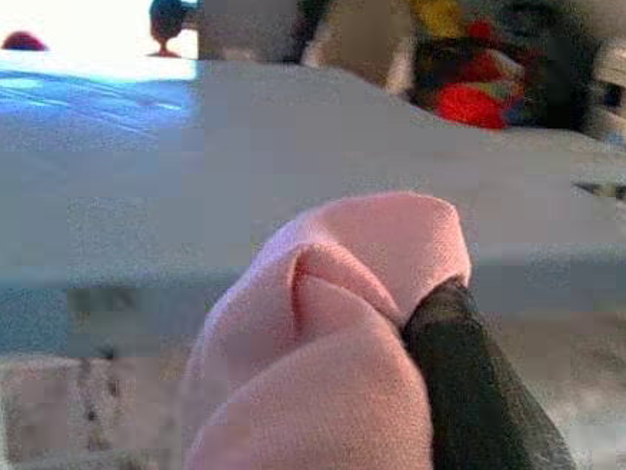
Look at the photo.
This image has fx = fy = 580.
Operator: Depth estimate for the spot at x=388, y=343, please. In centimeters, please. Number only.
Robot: 7
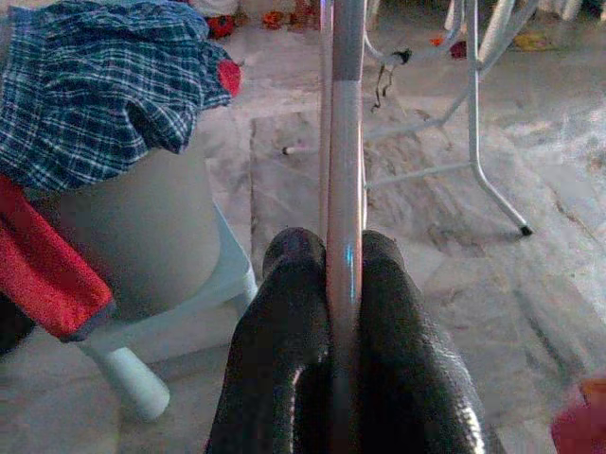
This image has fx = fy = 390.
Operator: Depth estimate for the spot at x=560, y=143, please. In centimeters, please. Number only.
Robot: 128
